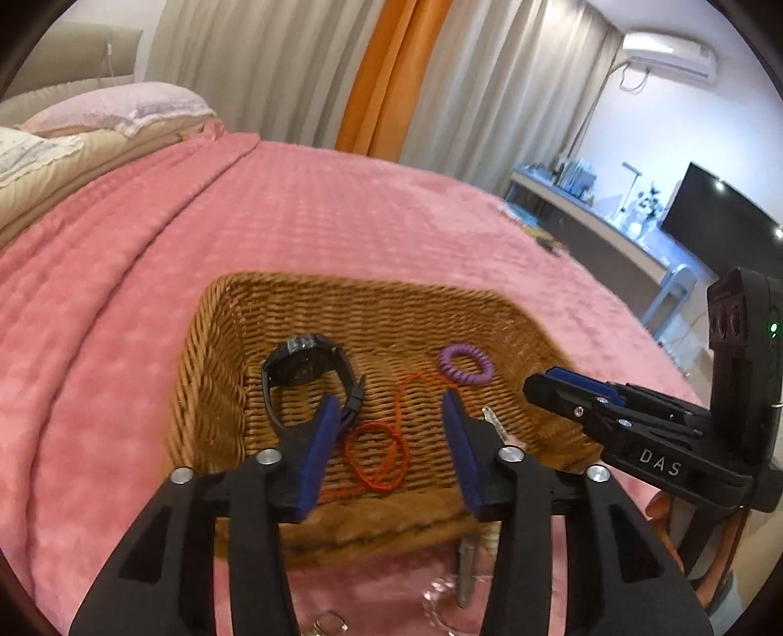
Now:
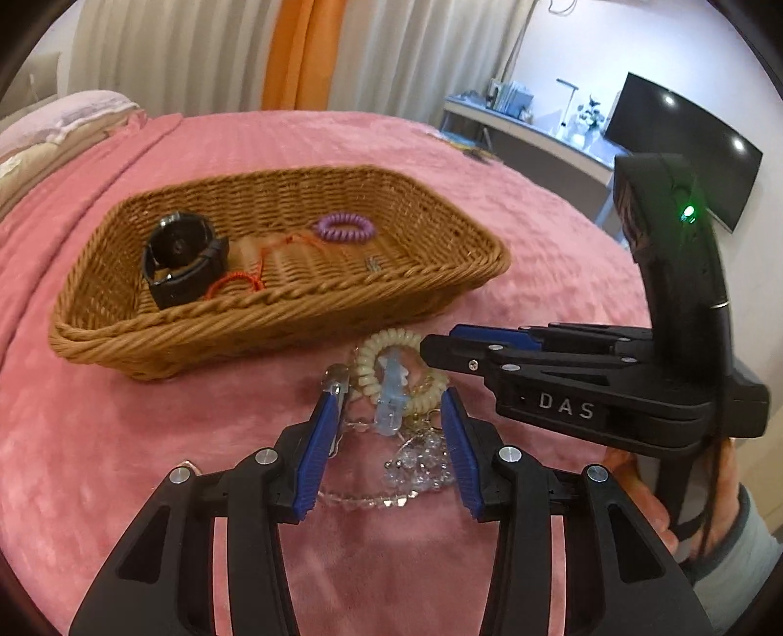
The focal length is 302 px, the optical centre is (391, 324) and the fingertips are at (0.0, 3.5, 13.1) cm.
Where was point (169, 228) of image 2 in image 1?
[297, 354]
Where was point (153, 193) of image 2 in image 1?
[263, 280]
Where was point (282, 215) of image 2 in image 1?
[404, 337]
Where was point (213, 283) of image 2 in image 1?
[349, 434]
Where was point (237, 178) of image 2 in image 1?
[365, 288]
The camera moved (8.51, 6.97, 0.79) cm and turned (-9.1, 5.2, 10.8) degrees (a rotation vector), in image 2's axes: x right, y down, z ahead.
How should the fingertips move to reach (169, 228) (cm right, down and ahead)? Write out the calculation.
Match in image 1: (297, 354)
Lens distortion: too large to triangulate
Depth by eye: about 16.0 cm
Right of the camera: about -15.4 cm
Down from the camera: about -6.6 cm
From the fingertips = (right, down, depth) - fingertips = (-15.4, -6.6, 16.0) - (0.0, 3.5, 13.1) = (-15.4, -10.1, 2.9) cm
Would closing now pinch that exact spot? no
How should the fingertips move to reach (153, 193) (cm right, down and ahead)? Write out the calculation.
Match in image 1: (263, 280)
Lens distortion: too large to triangulate
Depth by eye: about 18.0 cm
Right of the camera: about -20.4 cm
Down from the camera: about -11.3 cm
From the fingertips = (right, down, depth) - fingertips = (-20.4, -11.3, 18.0) - (0.0, 3.5, 13.1) = (-20.4, -14.8, 4.9) cm
Would closing now pinch that exact spot? no
